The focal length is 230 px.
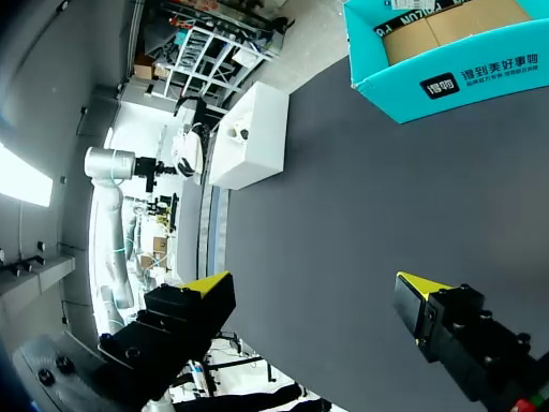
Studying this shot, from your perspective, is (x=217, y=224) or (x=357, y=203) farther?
(x=217, y=224)

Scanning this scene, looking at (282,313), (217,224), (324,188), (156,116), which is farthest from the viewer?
(156,116)

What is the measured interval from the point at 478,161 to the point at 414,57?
0.649 feet

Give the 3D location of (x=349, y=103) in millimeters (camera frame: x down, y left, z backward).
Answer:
(-263, -184, -511)

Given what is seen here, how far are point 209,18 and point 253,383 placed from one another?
494.5 centimetres

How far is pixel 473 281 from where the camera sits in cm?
23.2

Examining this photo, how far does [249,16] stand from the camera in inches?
108.54

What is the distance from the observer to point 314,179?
58.8cm

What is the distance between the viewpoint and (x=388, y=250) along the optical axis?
1.246 ft

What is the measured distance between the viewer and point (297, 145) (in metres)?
0.676

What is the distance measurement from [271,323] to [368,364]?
0.382 metres

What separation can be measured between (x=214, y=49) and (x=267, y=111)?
165.52 inches

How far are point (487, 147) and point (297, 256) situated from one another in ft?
1.716

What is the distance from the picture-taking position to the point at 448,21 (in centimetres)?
25.2

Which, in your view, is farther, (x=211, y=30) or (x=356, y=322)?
(x=211, y=30)

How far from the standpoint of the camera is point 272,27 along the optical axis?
2835 millimetres

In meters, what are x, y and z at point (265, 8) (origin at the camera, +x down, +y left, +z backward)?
(-4.111, 0.432, -3.389)

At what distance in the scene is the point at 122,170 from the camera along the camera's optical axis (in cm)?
61.5

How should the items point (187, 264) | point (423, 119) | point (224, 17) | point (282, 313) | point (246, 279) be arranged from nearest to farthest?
point (423, 119)
point (282, 313)
point (246, 279)
point (187, 264)
point (224, 17)

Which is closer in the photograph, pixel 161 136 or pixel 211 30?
pixel 211 30

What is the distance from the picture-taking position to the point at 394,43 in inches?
15.01

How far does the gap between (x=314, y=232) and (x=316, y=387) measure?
0.457 metres

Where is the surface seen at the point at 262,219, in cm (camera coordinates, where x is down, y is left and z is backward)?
(4.8, 4.4, -80.4)
